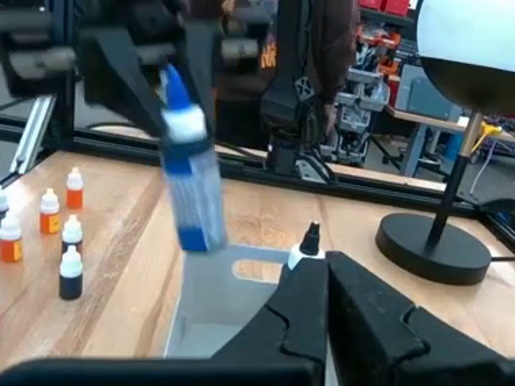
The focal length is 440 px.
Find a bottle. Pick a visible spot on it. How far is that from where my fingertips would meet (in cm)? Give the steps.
Where the fingertips would meet: pixel (324, 267), depth ~ 10.9 cm
Bottle: pixel (190, 167), depth ~ 26.2 cm
Ahead = object depth - fingertip depth = 26.2 - 10.9 = 15.3 cm
Right of the fingertips ~ -6.5 cm
Down from the fingertips ~ -3.3 cm
Straight-line distance = sqrt(ahead**2 + right**2 + down**2) = sqrt(15.3**2 + (-6.5)**2 + (-3.3)**2) = 16.9 cm
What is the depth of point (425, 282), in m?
0.54
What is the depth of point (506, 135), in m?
2.35
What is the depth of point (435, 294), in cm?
51.2
